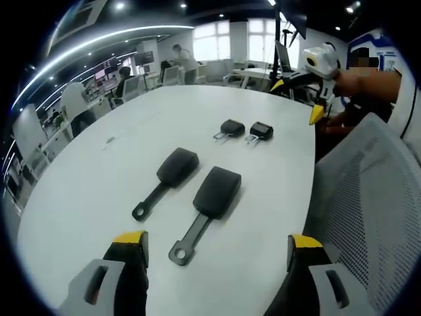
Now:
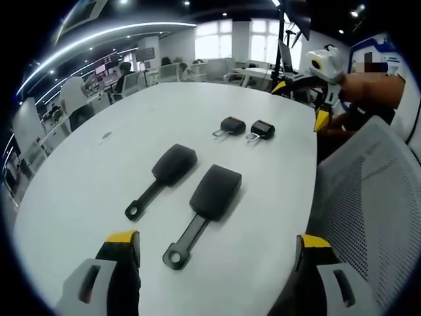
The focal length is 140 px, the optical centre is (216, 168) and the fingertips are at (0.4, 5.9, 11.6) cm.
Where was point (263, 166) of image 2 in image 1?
[262, 166]
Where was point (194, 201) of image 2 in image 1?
[197, 201]
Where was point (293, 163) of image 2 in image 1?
[291, 163]
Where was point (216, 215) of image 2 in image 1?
[218, 213]
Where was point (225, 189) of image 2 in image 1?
[226, 189]
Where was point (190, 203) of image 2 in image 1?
[193, 203]
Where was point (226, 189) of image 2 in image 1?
[227, 189]
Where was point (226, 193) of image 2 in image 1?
[227, 193]
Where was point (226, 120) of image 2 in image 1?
[226, 123]
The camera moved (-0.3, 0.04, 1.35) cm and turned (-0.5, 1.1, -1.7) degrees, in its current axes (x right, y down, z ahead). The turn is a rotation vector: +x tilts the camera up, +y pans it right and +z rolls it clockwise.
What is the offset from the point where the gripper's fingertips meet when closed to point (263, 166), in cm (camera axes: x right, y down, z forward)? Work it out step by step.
Match in image 1: (262, 166)
Lens distortion: small
Corrected for the turn = (262, 166) rotated by (0.5, -1.1, 1.7) degrees = (259, 166)
Disparity in x = 259 - 263 = -4 px, too small to triangulate
Estimated depth ≈ 24.7 cm
Right of the camera ≈ 8.7 cm
Down from the camera ≈ -0.4 cm
From the fingertips = (right, down, depth) - fingertips = (8.7, -0.4, 24.7) - (0.4, 5.9, 11.6) = (8.3, -6.3, 13.1) cm
Between the fingers? no
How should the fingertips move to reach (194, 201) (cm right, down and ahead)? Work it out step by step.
Match in image 1: (197, 201)
Lens distortion: small
Corrected for the turn = (197, 201) rotated by (0.5, -1.1, 1.7) degrees = (193, 199)
Disparity in y = 199 - 201 = -2 px, too small to triangulate
Estimated depth ≈ 17.5 cm
Right of the camera = (x - centre x) × depth / focal length = (194 - 216) × 17.5 / 140 = -2.8 cm
Down from the camera = (y - centre y) × depth / focal length = (201 - 168) × 17.5 / 140 = 4.1 cm
From the fingertips = (right, down, depth) - fingertips = (-2.8, 4.1, 17.5) - (0.4, 5.9, 11.6) = (-3.2, -1.8, 5.9) cm
Between the fingers? no
